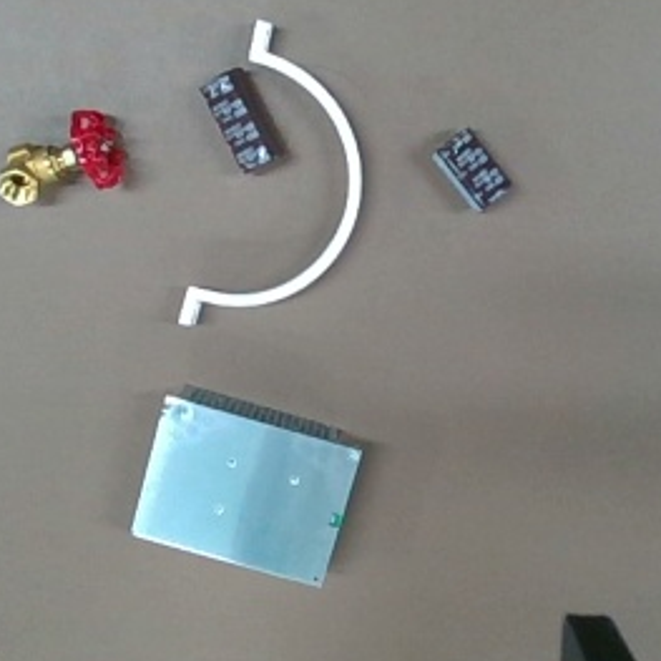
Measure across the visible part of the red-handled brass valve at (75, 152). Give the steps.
Real size ~ 7.4 cm
Edges: (3, 168), (119, 144)
Apparent size = sqrt((119 - 3)**2 + (168 - 144)**2) = 118 px
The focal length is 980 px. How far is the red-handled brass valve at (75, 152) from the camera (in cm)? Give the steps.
Depth = focal length * real size / apparent size = 980 * 7.4 / 118 = 61.5 cm
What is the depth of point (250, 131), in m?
0.605
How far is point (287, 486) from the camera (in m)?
0.629
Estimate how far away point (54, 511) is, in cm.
67.3
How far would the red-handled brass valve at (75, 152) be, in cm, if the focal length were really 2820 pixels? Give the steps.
Depth = focal length * real size / apparent size = 2820 * 7.4 / 118 = 176.8 cm
